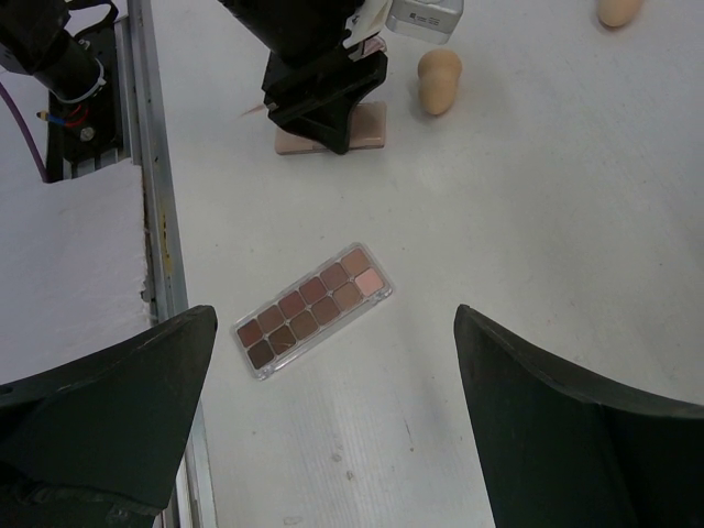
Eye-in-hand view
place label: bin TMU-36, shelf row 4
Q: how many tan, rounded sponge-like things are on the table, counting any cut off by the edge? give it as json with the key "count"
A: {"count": 2}
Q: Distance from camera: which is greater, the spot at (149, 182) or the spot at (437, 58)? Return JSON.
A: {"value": "spot at (149, 182)"}
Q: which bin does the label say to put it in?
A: bin TMU-36
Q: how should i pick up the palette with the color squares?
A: gently by its sides, keeping it level
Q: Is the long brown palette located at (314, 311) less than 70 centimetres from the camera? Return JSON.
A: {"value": true}
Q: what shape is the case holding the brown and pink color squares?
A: it's a long rectangle with slightly rounded corners.
